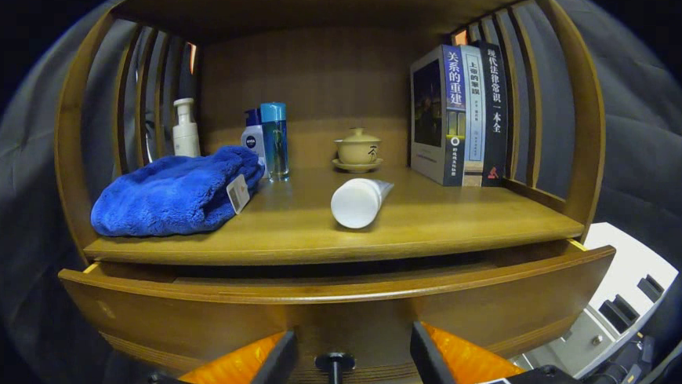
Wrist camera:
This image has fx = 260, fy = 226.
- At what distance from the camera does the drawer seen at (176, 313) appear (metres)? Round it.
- 0.13m
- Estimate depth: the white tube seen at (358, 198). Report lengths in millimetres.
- 194mm
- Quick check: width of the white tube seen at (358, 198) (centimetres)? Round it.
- 4cm
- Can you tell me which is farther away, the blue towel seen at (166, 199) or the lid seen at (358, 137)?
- the lid
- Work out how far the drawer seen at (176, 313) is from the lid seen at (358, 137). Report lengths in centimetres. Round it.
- 39cm
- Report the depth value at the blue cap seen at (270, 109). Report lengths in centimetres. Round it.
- 35cm
